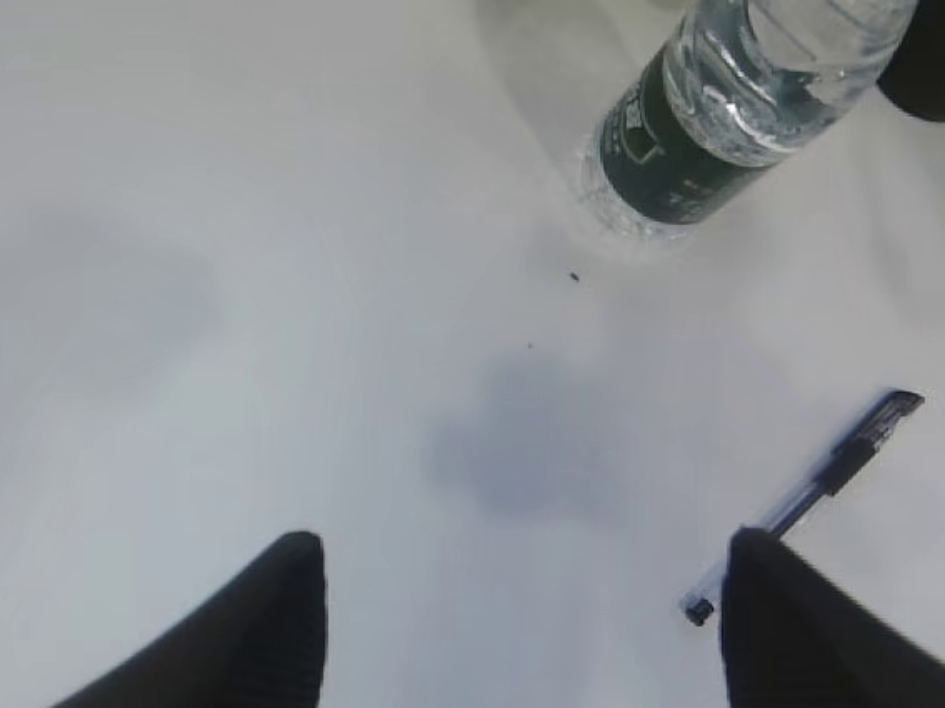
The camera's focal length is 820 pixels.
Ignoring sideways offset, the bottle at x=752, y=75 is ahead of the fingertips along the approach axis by 16.0 cm.
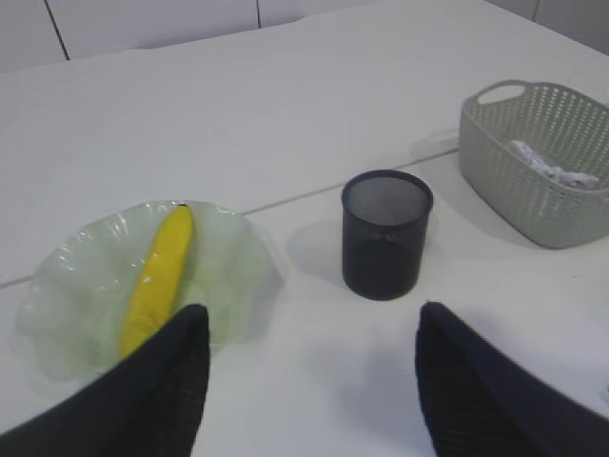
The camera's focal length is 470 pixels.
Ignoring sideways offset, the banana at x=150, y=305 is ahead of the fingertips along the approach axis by 25.9 cm.
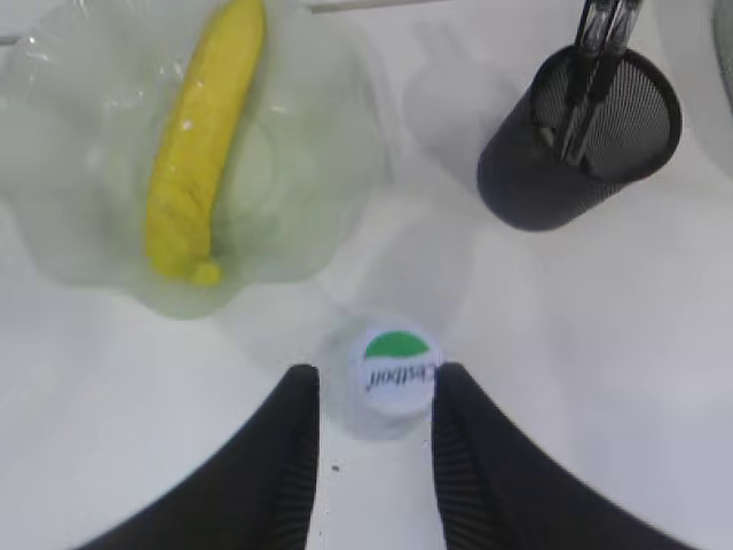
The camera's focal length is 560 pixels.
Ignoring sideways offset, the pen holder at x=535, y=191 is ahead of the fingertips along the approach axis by 22.3 cm.
